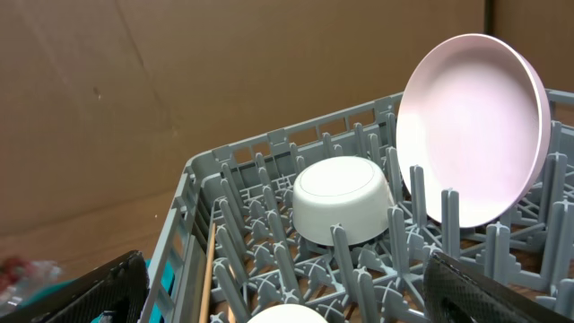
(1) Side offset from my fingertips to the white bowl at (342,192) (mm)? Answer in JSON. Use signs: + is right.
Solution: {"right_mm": 55}
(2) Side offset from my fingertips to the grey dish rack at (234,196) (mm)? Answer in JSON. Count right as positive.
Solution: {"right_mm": -81}
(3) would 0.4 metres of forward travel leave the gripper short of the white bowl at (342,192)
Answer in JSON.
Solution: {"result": false}
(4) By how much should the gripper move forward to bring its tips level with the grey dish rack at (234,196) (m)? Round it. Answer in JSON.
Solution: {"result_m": 0.32}
